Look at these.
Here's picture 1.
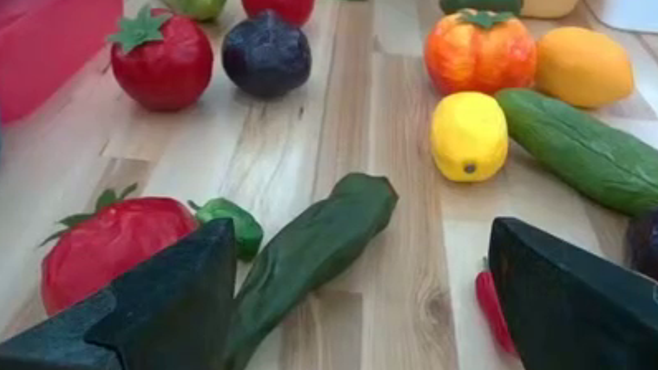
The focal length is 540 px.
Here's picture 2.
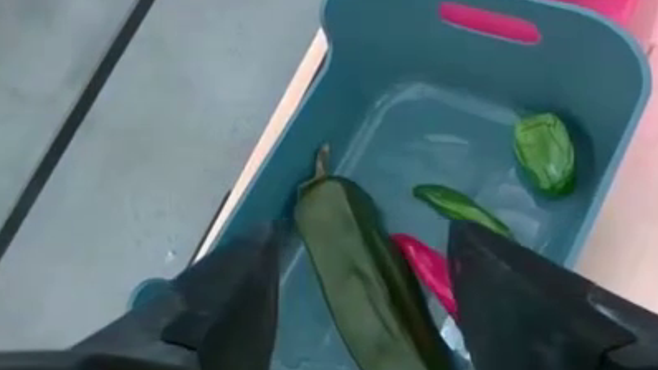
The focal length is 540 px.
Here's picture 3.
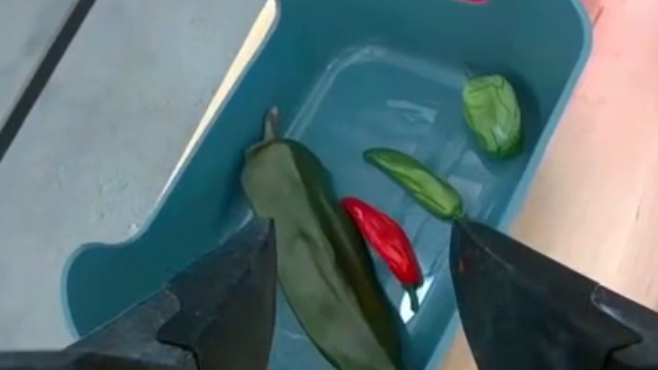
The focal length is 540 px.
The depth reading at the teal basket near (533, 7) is 20.6 centimetres.
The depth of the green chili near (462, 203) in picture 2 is 26.0 centimetres.
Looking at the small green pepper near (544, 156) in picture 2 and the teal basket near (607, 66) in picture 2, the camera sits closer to the teal basket.
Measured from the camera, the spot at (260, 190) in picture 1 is 31.8 centimetres away.
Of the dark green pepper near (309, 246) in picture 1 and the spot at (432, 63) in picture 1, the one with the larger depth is the spot at (432, 63) in picture 1.
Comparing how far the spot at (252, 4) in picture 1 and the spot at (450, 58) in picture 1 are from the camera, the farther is the spot at (252, 4) in picture 1.
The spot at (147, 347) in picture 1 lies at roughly 6.6 centimetres from the camera.
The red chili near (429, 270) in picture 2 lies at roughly 25.4 centimetres from the camera.
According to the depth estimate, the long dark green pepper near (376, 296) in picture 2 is 23.5 centimetres from the camera.
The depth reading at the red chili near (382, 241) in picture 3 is 24.8 centimetres.
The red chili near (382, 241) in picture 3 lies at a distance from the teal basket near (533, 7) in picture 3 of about 11.7 centimetres.
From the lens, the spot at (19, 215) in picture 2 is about 154.1 centimetres away.
